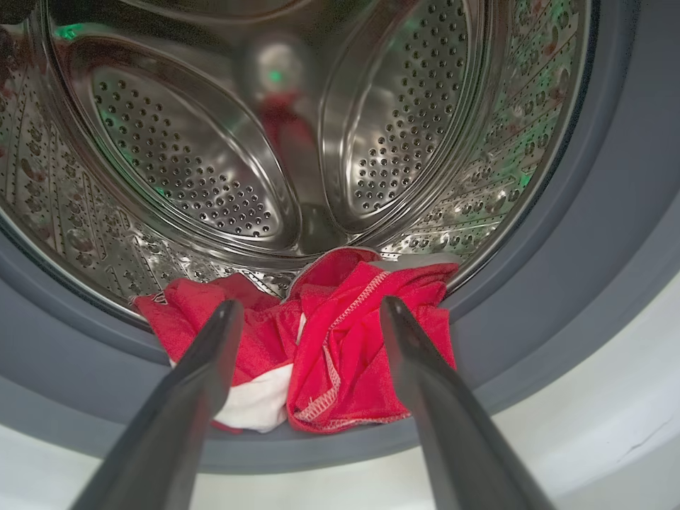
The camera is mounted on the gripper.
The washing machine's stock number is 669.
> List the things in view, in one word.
Laundry
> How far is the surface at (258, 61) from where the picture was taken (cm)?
The surface at (258, 61) sits about 39.9 centimetres away.
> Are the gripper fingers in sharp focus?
No, they're blurry
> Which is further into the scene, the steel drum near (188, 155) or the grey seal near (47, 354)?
The more distant is the steel drum.
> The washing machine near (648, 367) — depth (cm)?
It's about 17.7 centimetres away.
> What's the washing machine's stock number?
669
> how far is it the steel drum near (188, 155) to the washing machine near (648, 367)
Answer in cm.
Around 48.7 centimetres, point to point.
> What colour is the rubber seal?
Dark grey
